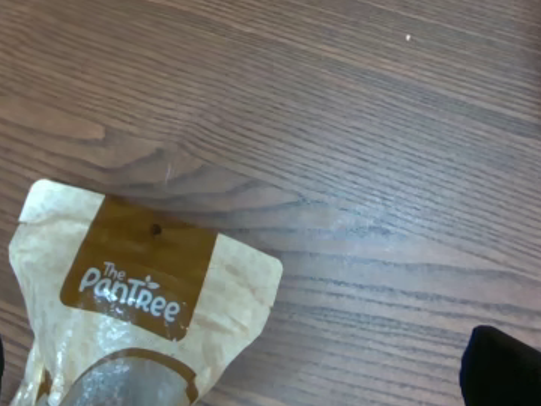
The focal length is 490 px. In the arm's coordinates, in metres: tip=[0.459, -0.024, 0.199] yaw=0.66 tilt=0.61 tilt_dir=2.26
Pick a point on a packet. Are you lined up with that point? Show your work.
Packet: at (151, 292)
Going straight down, the gripper lands at: (231, 284)
Gap right in the picture ≈ -0.042 m
Gap up in the picture ≈ -0.004 m
Picture right, in the arm's axes = (cos(yaw), sin(yaw)) = (cos(0.66), sin(0.66)) = (0.790, 0.613)
Picture up, in the arm's axes = (-sin(yaw), cos(yaw)) = (-0.613, 0.790)
Move = gap right × picture right + gap up × picture up = -0.042 × (0.790, 0.613) + (-0.004) × (-0.613, 0.790) = (-0.031, -0.029) m
Goal = tip + move = (0.459, -0.024) + (-0.031, -0.029) = (0.428, -0.053) m
Distance to move = √((-0.031)² + (-0.029)²) = 0.042 m
Lined up (within 0.02 m)? 0.042 ≥ 0.02, so no
